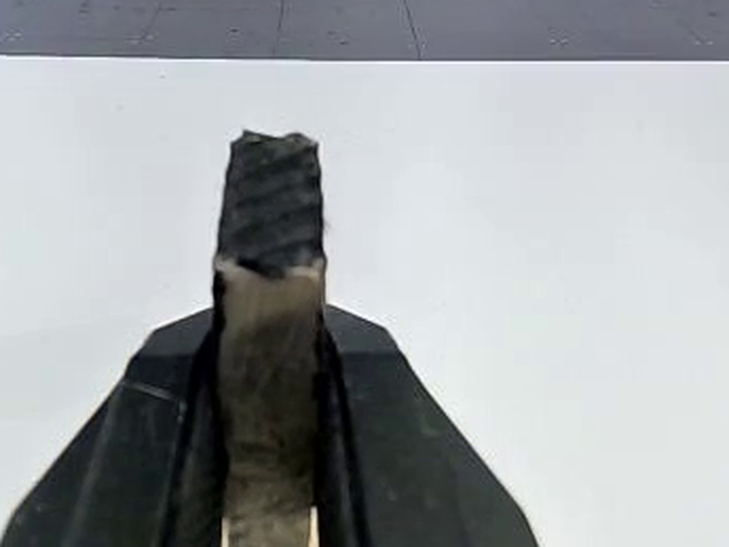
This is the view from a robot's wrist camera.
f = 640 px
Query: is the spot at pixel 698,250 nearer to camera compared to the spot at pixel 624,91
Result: Yes.
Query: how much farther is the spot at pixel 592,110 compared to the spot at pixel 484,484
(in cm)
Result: 32.1
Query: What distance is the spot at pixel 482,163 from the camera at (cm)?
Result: 33.5
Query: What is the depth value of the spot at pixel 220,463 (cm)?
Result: 7.7
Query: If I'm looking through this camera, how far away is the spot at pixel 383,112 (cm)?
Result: 36.7
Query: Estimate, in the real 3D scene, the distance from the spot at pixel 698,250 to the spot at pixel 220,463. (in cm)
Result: 27.1
